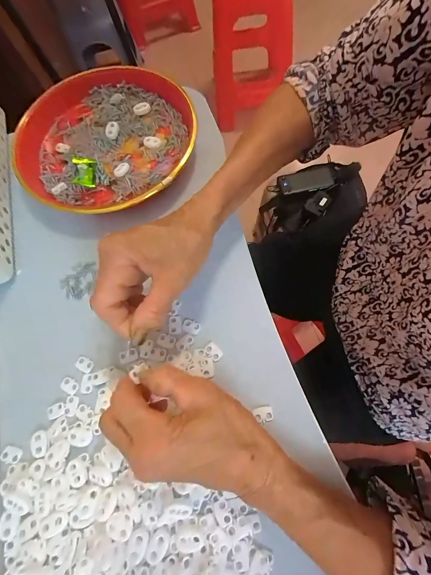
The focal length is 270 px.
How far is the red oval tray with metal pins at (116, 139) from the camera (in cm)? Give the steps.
Opposite edges: (12, 140), (195, 139)
Actual span ≈ 23.0 cm
Apparent span = √((195 − 12)² + (140 − 139)²) = 183 px
Distance = focal length × actual span ÷ apparent span = 270 × 23.0 ÷ 183 = 33.9 cm
